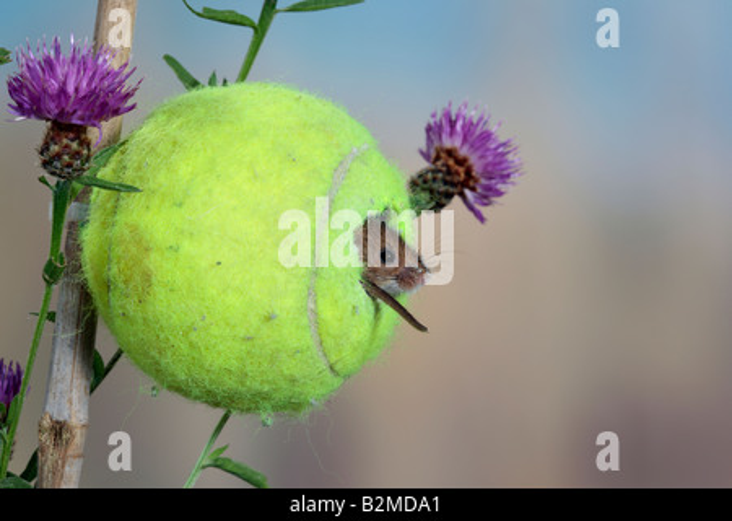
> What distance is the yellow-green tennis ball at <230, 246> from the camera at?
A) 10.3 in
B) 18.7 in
A
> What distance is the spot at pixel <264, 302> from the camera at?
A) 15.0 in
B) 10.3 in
B
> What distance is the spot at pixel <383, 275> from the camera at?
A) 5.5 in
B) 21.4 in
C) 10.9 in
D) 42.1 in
C
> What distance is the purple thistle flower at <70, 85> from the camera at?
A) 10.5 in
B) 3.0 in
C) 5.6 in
A
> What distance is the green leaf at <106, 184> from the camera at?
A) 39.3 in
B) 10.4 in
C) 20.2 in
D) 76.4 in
B
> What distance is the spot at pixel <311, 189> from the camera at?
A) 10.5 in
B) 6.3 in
A
